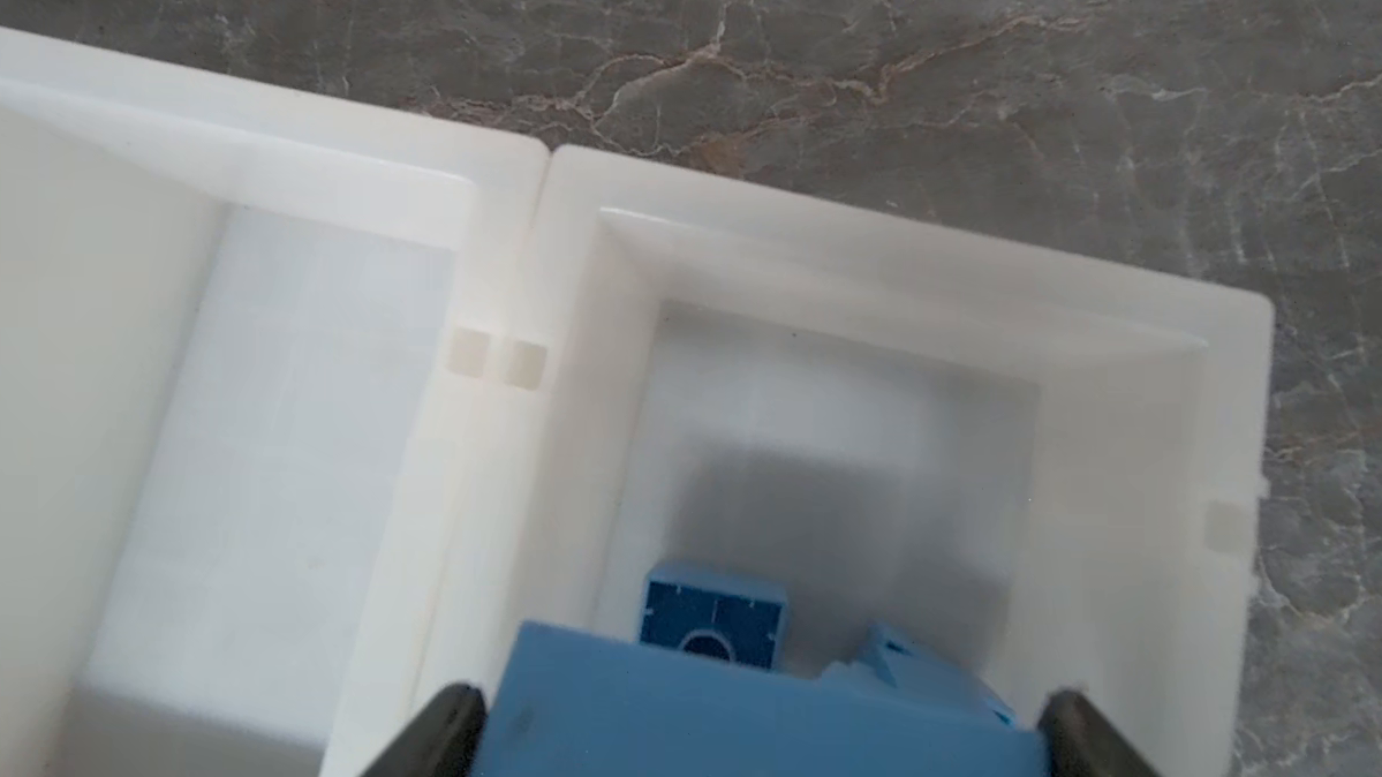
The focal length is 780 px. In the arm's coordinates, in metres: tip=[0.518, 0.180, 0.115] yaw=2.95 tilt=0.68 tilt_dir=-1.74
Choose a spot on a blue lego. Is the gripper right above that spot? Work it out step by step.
Blue lego: at (716, 615)
Where the gripper would land: (760, 724)
Error right in the picture: about -0.011 m
Error up in the picture: about -0.001 m
Picture right, in the arm's axes = (cos(yaw), sin(yaw)) = (cos(2.95), sin(2.95)) = (-0.982, 0.190)
Picture up, in the arm's axes = (-sin(yaw), cos(yaw)) = (-0.190, -0.982)
Move = error right * picture right + error up * picture up = -0.011 * (-0.982, 0.190) + (-0.001) * (-0.190, -0.982) = (0.011, -0.001) m
New position = tip + move = (0.518, 0.180) + (0.011, -0.001) = (0.529, 0.179) m
Length of the move = sqrt(0.011^2 + (-0.001)^2) = 0.011 m
Lined up (within 0.02 m)? 0.011 < 0.02, so yes
